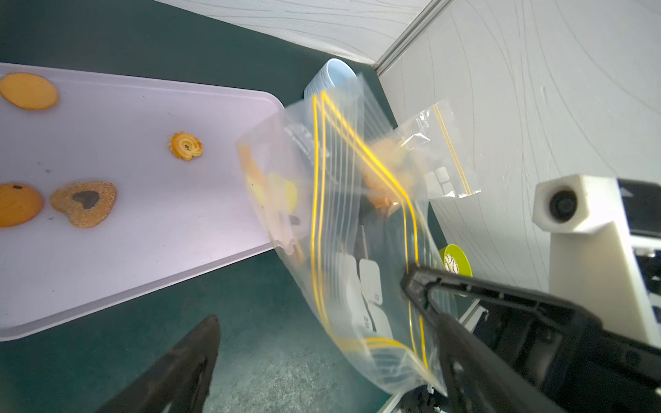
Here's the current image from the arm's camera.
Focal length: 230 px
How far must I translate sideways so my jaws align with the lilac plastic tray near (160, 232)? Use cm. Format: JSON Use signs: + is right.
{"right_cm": -20.6}

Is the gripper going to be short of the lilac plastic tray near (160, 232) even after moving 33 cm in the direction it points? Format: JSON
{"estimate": false}

